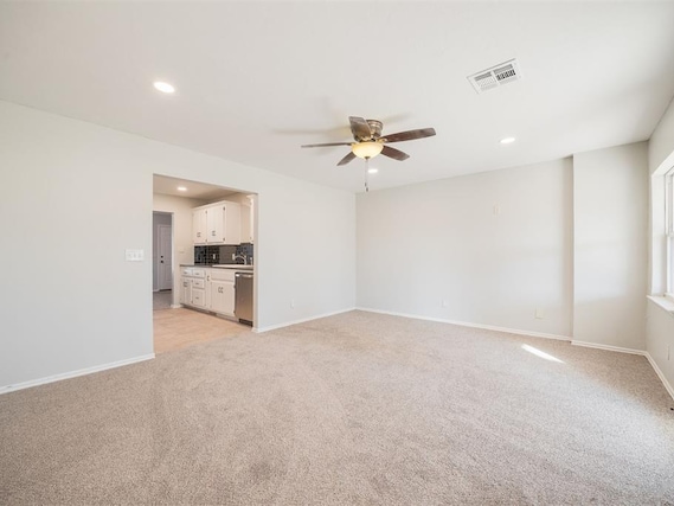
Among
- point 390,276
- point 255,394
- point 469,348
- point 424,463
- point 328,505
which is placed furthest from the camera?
point 390,276

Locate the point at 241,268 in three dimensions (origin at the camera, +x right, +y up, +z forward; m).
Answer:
(-1.66, -0.27, 4.74)

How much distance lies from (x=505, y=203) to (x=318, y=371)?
3.61 meters

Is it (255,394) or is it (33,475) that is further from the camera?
(255,394)

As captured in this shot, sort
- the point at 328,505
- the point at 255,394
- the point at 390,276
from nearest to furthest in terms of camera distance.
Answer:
the point at 328,505 → the point at 255,394 → the point at 390,276

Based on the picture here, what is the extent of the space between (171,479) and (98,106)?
2824 millimetres

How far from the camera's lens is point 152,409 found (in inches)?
78.9

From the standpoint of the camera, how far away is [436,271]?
482 cm

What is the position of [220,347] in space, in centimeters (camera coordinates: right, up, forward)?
(-143, -116, 336)

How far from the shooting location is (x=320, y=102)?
226 cm

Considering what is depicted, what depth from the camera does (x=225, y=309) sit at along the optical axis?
16.0 ft

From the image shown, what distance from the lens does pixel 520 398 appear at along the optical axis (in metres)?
2.22

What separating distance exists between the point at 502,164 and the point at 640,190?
1433mm

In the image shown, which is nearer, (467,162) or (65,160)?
(65,160)

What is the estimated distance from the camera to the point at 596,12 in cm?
147

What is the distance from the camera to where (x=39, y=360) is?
7.79ft

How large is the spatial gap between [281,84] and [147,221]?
211 cm

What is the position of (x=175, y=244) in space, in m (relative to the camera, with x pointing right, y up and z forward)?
(-3.53, 0.18, 5.98)

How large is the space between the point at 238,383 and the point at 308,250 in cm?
273

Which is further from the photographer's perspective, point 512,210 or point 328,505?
point 512,210

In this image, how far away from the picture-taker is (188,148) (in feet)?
10.8

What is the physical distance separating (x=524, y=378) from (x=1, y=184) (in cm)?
480

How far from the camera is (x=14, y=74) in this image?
1.89 meters
